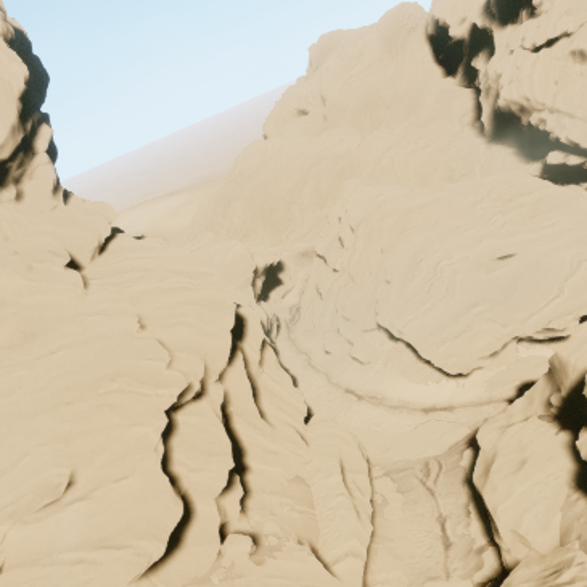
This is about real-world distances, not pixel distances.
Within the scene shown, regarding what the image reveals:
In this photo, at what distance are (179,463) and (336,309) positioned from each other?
32528 mm

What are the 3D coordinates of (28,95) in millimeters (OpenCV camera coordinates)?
(-17583, -13088, 30595)

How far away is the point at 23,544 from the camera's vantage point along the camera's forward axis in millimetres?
21770

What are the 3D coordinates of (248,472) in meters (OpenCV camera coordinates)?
(-2.74, 9.62, 30.35)

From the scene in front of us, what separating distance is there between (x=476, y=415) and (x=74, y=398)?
98.1 feet

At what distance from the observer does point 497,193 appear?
5292cm

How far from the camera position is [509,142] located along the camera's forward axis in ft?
238

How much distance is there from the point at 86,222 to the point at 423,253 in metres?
30.5

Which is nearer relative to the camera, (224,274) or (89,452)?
(89,452)

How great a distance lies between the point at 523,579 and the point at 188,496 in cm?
1462

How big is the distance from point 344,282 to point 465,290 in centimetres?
1348

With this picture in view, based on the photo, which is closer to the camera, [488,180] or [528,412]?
[528,412]

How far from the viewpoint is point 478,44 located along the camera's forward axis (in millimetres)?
77556

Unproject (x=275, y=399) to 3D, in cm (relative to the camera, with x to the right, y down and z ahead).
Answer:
(-141, 666, 3541)

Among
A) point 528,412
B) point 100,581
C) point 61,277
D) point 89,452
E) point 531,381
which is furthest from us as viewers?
point 531,381

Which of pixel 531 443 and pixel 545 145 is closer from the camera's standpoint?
pixel 531 443

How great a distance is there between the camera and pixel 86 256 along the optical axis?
106ft

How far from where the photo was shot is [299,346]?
2272 inches

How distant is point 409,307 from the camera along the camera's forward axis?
157 feet

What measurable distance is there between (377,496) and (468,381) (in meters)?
13.9

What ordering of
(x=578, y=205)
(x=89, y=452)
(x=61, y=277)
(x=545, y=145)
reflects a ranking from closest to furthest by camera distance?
(x=89, y=452), (x=61, y=277), (x=578, y=205), (x=545, y=145)

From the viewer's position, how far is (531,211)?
168ft

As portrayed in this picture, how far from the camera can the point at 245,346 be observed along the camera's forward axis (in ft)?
112
